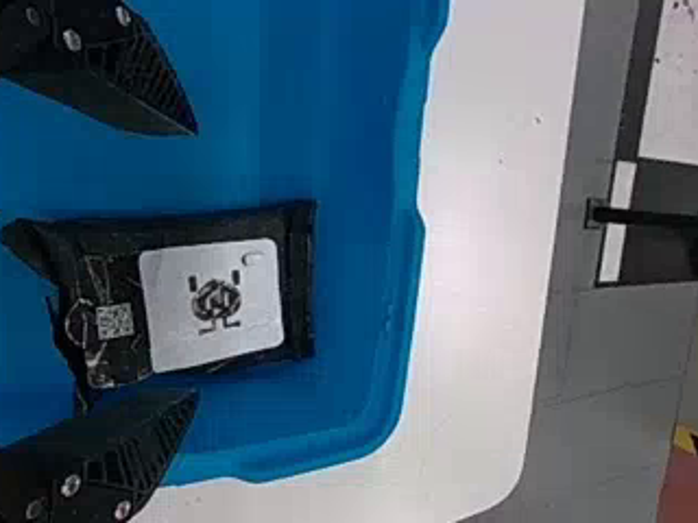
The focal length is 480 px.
To blur out the black package for privacy, which half of the image can stay sharp, left or right? right
Suppose two grippers wait at opposite side edges of the image. Which one, right or left, has the longer reach to the black package? right
